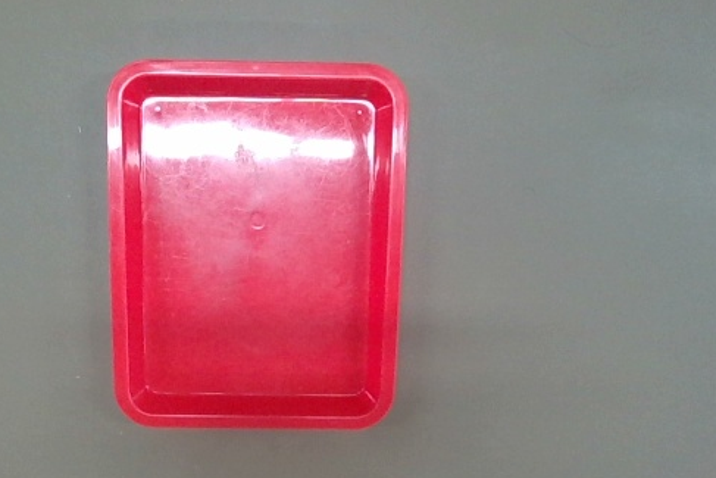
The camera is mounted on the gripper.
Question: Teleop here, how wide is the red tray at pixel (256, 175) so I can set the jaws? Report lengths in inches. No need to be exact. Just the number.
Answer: 10

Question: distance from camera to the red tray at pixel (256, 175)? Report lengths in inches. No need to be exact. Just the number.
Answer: 21

